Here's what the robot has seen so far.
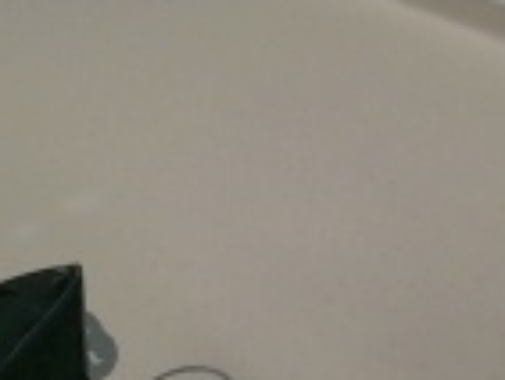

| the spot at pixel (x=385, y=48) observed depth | 28 cm |
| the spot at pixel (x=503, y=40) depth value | 27 cm |
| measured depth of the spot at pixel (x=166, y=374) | 19 cm |
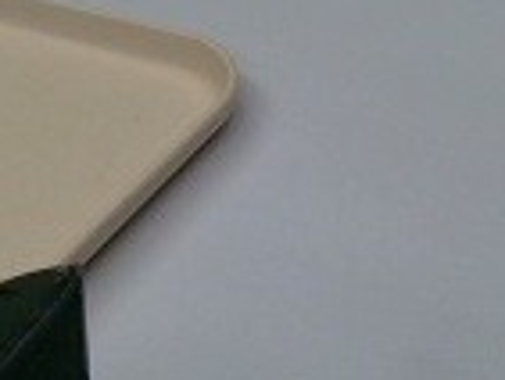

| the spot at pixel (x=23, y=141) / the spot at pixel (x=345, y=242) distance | 11 cm |
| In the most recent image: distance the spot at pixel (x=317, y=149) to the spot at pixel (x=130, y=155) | 6 cm |
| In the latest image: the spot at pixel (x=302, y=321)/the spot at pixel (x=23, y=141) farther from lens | the spot at pixel (x=23, y=141) |
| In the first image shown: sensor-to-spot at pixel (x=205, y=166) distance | 25 cm |
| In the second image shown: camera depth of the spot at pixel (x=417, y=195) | 22 cm |
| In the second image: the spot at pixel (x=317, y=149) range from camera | 24 cm |
